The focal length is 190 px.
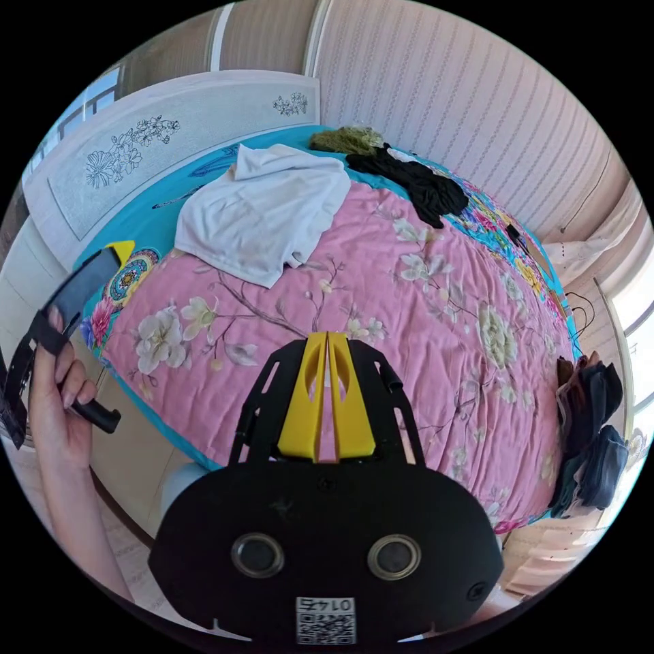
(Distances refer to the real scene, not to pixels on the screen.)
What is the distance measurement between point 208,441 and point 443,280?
667 mm

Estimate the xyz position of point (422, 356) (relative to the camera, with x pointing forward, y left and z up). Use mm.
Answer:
(374, -196, -45)

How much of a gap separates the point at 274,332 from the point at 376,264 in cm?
29.3

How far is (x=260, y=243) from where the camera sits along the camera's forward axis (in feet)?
1.142

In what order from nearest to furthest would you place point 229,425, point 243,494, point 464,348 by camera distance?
point 243,494
point 229,425
point 464,348

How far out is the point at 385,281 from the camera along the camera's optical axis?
1.415 feet

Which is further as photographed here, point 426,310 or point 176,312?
point 426,310

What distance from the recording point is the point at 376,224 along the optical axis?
0.508 metres

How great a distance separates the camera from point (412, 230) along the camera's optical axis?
0.534 meters

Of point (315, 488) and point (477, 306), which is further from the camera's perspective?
point (477, 306)

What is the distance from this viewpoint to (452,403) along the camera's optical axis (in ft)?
1.118

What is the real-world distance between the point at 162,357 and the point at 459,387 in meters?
0.615

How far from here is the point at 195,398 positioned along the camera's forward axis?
0.901ft

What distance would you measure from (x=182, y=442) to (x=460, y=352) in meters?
0.617

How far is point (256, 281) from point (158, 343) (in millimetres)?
239

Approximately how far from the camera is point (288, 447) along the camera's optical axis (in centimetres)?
5.8

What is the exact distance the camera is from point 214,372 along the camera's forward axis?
294 millimetres

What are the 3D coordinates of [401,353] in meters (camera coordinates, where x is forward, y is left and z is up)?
(0.367, -0.147, -0.036)

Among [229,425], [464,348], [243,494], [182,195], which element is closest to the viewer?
[243,494]

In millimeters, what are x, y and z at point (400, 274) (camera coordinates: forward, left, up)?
(453, -182, 154)

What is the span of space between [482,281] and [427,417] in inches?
19.75

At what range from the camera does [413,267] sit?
0.475 metres

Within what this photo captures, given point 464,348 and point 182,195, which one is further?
point 182,195
